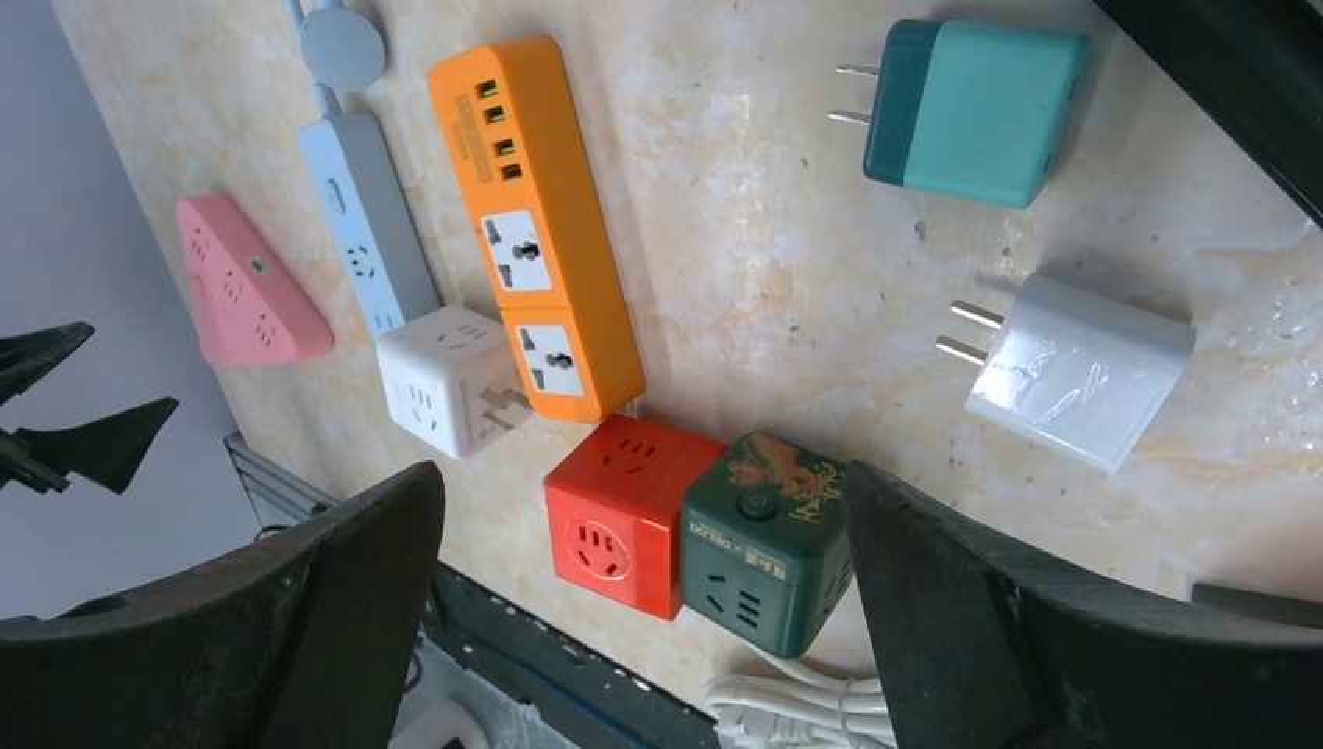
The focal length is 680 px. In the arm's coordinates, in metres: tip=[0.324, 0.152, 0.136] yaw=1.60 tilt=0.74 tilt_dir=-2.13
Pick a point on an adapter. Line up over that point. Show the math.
Adapter: at (1081, 365)
Spot straight below the gripper: (859, 311)
Error right in the picture ≈ 0.070 m
Error up in the picture ≈ 0.011 m, ignoring height (the point only appears below the landing spot because of the viewpoint)
Picture right, in the arm's axes = (cos(yaw), sin(yaw)) = (cos(1.60), sin(1.60)) = (-0.029, 1.000)
Picture up, in the arm's axes = (-sin(yaw), cos(yaw)) = (-1.000, -0.029)
Move = error right × picture right + error up × picture up = 0.070 × (-0.029, 1.000) + 0.011 × (-1.000, -0.029) = (-0.013, 0.070) m
Target = tip + move = (0.324, 0.152) + (-0.013, 0.070) = (0.311, 0.222) m
Length of the move = √((-0.013)² + 0.070²) = 0.071 m
Lined up to begin with (within 0.02 m)? 0.071 ≥ 0.02, so no
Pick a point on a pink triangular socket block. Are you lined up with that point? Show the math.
Pink triangular socket block: at (259, 320)
Spot straight below the gripper: (859, 311)
Error right in the picture ≈ -0.423 m
Error up in the picture ≈ -0.102 m
Picture right, in the arm's axes = (cos(yaw), sin(yaw)) = (cos(1.60), sin(1.60)) = (-0.029, 1.000)
Picture up, in the arm's axes = (-sin(yaw), cos(yaw)) = (-1.000, -0.029)
Move = error right × picture right + error up × picture up = -0.423 × (-0.029, 1.000) + (-0.102) × (-1.000, -0.029) = (0.114, -0.420) m
Target = tip + move = (0.324, 0.152) + (0.114, -0.420) = (0.438, -0.268) m
Length of the move = √(0.114² + (-0.420)²) = 0.435 m
Lined up (within 0.02 m)? 0.435 ≥ 0.02, so no
